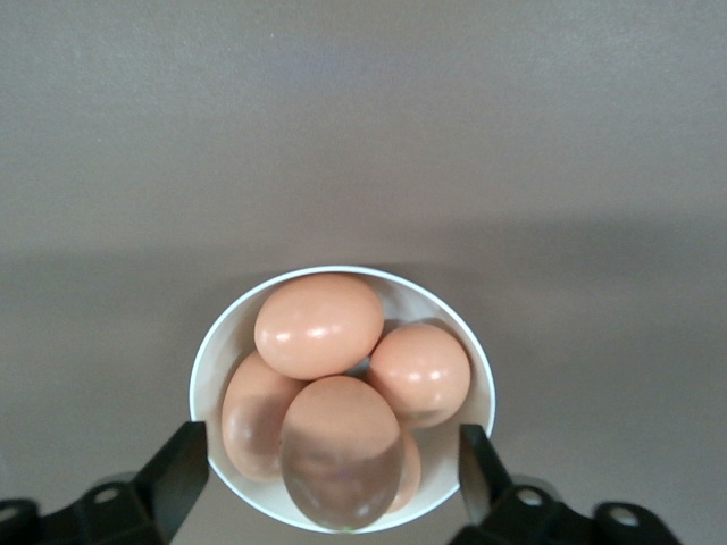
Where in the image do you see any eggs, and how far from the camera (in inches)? (319, 326), 6 inches
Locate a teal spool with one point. Not in the image
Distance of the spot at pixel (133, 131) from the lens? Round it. About 7 inches
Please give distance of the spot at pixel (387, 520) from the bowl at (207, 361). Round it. About 4 inches
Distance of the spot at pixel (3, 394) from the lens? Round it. About 9 inches
